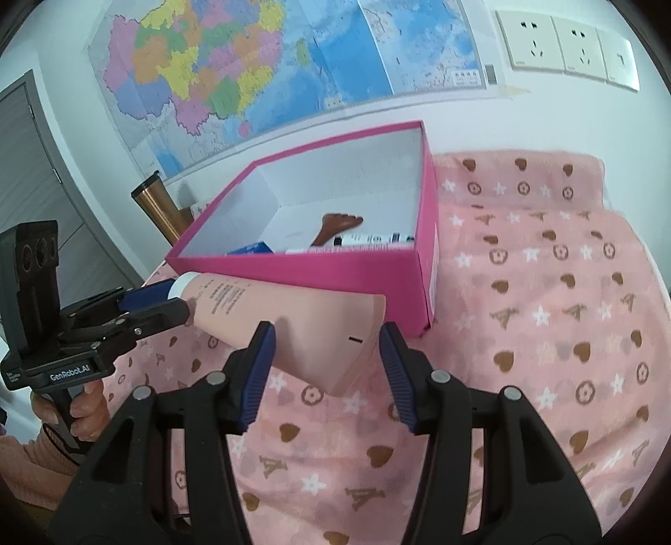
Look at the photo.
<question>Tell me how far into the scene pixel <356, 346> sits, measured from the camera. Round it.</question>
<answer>11 centimetres</answer>
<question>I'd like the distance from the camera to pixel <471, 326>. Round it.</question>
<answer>19 centimetres</answer>
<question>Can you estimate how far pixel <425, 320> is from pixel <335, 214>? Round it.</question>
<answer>22 centimetres</answer>
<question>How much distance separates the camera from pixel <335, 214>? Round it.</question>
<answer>37 centimetres</answer>
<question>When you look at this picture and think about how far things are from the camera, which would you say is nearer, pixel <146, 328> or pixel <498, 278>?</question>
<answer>Pixel <146, 328></answer>
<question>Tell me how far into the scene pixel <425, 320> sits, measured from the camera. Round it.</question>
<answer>19 centimetres</answer>
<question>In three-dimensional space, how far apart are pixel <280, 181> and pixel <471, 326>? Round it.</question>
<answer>37 centimetres</answer>
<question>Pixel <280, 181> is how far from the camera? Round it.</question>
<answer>43 centimetres</answer>
